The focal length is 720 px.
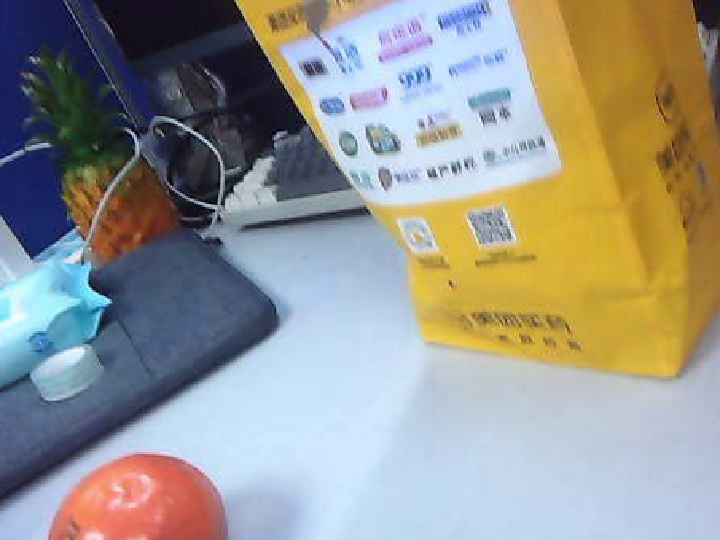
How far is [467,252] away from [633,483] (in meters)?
0.125

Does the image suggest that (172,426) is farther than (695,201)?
Yes

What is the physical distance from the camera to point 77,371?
51.4 cm

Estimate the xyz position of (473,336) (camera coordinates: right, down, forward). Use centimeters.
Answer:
(6.3, 3.7, 40.4)

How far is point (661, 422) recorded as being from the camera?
0.317 metres

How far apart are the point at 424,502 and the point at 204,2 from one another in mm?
485

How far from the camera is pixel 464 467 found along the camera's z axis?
13.35 inches

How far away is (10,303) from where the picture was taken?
61.3 cm

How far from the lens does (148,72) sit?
717 millimetres

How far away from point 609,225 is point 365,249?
0.300 meters

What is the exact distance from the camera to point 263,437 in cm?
42.1

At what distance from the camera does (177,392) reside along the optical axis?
0.505 m

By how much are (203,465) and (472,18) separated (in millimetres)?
286

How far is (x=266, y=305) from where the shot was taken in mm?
531

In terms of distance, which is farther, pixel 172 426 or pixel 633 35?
pixel 172 426

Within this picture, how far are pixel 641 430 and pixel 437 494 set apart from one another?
9.4 cm

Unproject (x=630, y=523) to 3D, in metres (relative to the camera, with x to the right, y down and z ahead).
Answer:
(0.105, 0.098, 0.280)

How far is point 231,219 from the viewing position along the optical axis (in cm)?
73.2

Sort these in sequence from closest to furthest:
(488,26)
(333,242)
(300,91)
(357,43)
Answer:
(488,26), (357,43), (300,91), (333,242)

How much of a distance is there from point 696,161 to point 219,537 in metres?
0.271

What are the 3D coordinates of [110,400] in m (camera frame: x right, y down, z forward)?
(-0.169, 0.089, 0.486)

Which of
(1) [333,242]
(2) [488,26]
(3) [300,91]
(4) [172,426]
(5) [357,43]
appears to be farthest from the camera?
(1) [333,242]

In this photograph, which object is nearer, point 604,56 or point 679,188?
point 604,56
